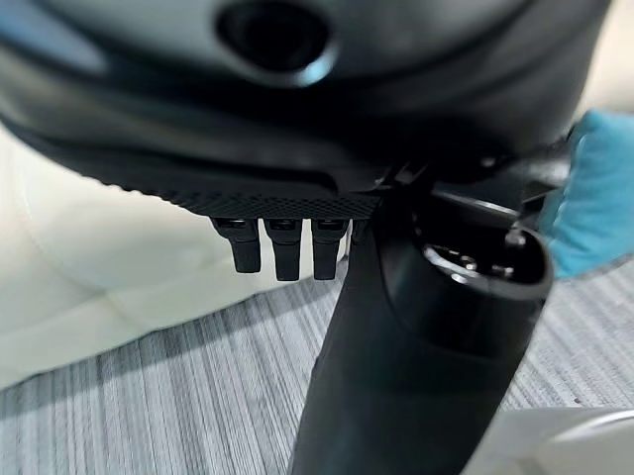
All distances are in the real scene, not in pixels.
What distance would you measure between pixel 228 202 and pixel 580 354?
78.1cm

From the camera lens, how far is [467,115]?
52mm

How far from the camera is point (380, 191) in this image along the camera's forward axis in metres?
0.068

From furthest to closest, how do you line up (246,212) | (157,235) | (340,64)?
(157,235), (246,212), (340,64)

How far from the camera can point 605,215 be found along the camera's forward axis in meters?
0.662

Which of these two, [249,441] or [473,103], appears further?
[249,441]

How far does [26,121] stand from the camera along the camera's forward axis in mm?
46

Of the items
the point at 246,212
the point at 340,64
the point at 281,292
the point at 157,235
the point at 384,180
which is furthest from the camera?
the point at 281,292

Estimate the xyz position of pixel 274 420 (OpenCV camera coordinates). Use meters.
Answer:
(-0.102, 0.310, 0.544)

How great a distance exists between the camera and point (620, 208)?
649mm

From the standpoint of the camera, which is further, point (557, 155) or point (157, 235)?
point (157, 235)

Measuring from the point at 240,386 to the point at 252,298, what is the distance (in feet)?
0.579

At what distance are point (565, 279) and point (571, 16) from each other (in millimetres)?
792

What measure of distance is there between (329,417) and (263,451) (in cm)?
55.4

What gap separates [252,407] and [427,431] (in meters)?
0.582

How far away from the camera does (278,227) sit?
0.126m

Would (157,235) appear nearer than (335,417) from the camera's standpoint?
No

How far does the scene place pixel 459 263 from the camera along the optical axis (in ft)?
0.183

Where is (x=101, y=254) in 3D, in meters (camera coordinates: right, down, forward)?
(-0.317, 0.008, 0.415)

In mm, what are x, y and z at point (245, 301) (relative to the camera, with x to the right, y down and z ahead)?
(-189, 115, 658)

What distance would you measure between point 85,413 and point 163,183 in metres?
0.720

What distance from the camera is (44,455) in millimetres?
519

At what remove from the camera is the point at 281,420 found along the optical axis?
21.42 inches
